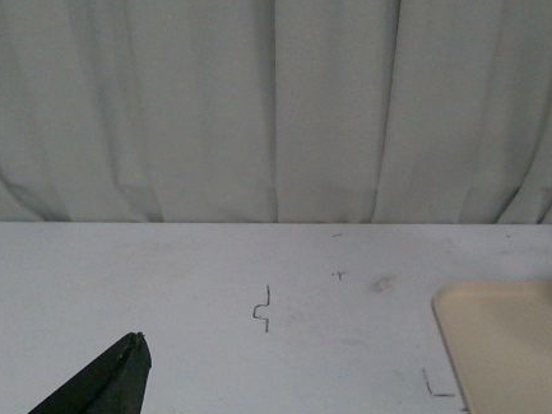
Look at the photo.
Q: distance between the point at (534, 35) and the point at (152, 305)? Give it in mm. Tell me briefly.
roughly 465mm
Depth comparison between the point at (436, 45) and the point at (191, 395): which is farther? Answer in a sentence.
The point at (436, 45), it's more distant.
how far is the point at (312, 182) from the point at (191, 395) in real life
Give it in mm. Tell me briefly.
Somewhere around 283mm.
